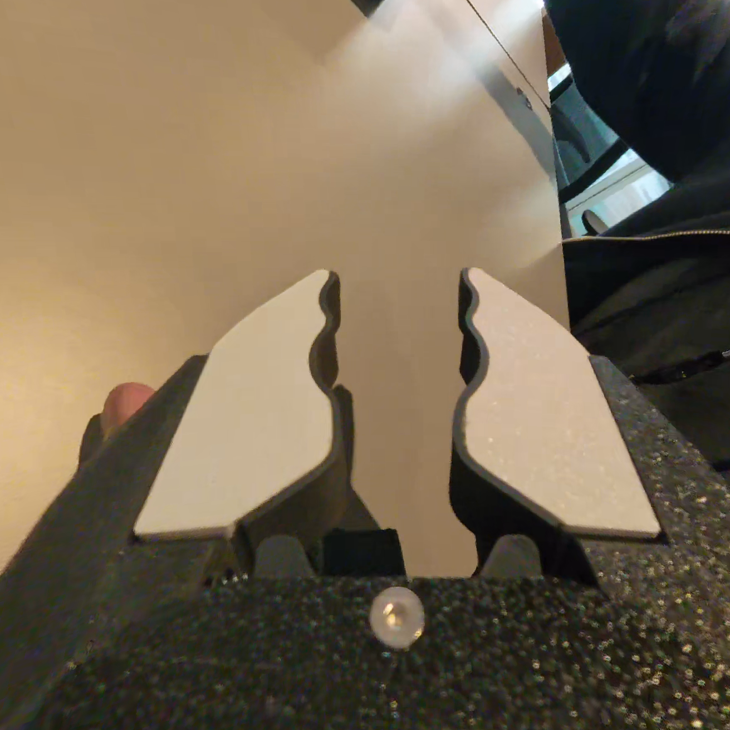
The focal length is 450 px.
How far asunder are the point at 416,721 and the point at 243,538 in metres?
0.03

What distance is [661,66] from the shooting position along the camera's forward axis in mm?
386

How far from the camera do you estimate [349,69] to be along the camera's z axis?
0.876 feet

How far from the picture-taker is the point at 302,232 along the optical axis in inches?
7.55

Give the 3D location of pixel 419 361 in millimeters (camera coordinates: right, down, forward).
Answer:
(27, -4, 215)

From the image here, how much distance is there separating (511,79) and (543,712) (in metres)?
0.66

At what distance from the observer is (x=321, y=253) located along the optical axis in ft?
0.64

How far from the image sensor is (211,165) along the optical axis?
172 mm

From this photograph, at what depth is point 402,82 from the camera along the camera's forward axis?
12.28 inches

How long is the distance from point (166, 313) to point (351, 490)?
0.280 ft

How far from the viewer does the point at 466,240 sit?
290 millimetres

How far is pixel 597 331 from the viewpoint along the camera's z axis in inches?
14.93

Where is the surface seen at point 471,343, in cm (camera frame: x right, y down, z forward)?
(2.4, -0.6, 9.7)

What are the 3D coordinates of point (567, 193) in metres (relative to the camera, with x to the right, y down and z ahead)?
(0.496, -0.423, 1.009)

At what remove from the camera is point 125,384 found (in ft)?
0.40
